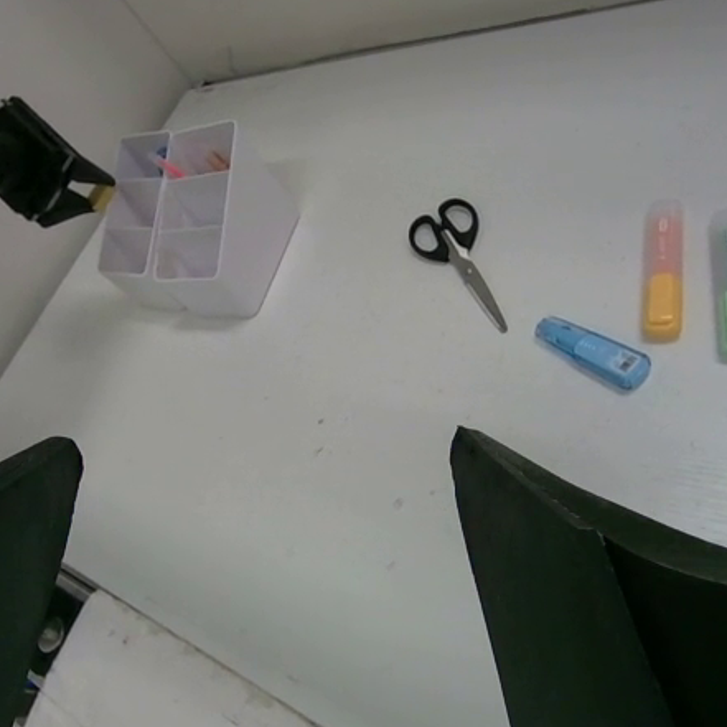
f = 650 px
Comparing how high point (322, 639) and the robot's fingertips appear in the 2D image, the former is lower.
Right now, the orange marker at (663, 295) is 40.0 cm from the gripper tips.
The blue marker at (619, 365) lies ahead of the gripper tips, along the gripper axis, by 19.7 cm.
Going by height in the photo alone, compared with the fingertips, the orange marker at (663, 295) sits higher.
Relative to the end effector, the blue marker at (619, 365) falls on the right.
